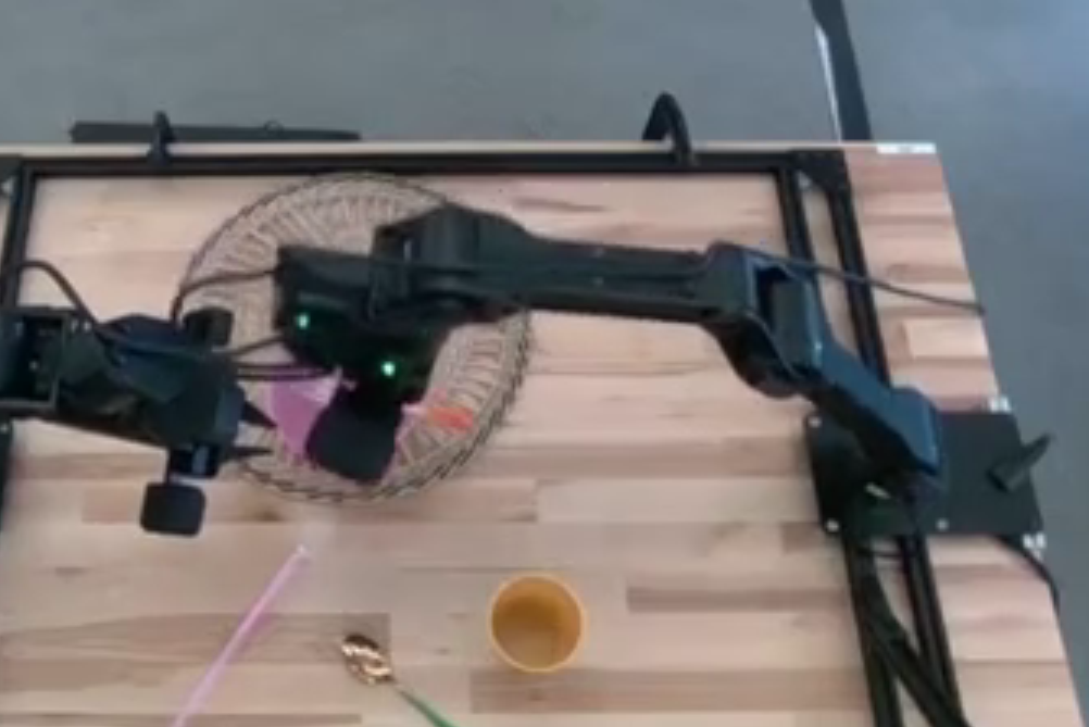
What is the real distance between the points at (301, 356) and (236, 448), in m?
0.107
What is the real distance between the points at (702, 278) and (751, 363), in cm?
7.8
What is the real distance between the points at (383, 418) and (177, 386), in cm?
16.2
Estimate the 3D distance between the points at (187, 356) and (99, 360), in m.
0.077
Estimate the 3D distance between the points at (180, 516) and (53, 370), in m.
0.161
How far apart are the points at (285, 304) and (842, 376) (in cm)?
42.3
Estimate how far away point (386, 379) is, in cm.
78.7
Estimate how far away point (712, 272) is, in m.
0.684
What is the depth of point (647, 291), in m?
0.674
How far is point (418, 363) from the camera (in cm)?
76.8
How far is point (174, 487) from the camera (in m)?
0.779
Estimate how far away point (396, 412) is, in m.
0.813
